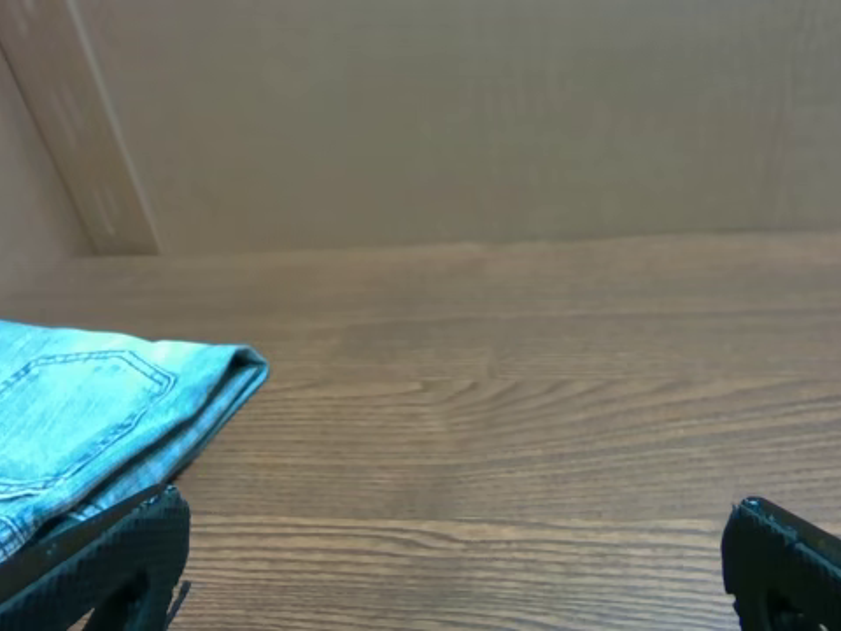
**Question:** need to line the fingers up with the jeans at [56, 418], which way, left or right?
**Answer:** left

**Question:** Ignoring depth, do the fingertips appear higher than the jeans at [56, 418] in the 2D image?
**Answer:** no

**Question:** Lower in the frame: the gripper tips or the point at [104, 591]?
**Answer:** the point at [104, 591]

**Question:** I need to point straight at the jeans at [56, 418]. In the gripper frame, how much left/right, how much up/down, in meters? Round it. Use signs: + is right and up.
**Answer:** -0.26, -0.14

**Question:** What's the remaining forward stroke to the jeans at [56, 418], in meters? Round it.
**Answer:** 0.22

